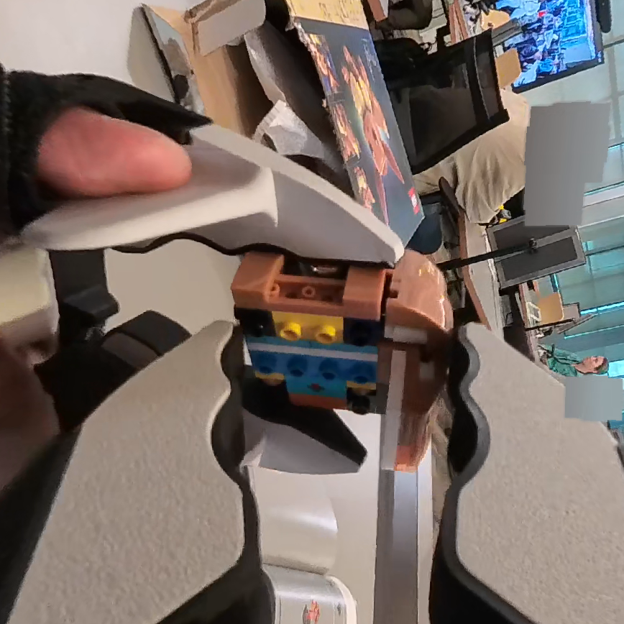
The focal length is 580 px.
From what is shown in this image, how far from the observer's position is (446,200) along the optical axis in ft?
8.041

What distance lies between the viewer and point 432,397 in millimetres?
129

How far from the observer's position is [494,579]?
6.7 cm

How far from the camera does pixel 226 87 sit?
1.679 feet

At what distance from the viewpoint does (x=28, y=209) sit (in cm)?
11.9

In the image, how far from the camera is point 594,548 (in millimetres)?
70

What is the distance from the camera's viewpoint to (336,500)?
51.3 centimetres
